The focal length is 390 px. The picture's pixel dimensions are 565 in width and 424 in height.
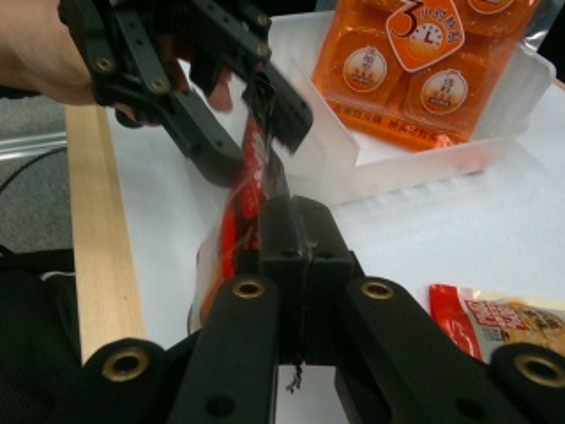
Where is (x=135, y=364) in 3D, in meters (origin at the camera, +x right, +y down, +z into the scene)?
(-0.023, 0.024, 0.058)

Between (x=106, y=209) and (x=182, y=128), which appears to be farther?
(x=106, y=209)

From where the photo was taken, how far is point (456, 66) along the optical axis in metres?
0.322

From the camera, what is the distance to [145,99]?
149 mm

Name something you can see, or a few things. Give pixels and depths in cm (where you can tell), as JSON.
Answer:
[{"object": "clear tray", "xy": [373, 159]}, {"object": "packet", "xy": [244, 177], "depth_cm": 15.5}]

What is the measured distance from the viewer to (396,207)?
1.056 ft

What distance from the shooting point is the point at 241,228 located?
5.30 inches

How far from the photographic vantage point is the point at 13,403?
230mm

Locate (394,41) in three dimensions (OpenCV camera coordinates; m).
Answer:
(0.091, -0.139, 0.321)

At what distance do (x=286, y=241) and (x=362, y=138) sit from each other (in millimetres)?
304

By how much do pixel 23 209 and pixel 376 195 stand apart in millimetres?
1096

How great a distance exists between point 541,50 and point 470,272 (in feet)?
4.569

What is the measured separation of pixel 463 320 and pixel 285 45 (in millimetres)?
258

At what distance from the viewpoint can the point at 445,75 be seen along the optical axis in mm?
325

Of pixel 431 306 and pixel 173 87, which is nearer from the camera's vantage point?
pixel 173 87

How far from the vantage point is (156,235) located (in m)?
0.277

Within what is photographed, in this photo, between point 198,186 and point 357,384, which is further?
point 198,186

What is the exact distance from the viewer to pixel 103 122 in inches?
14.74
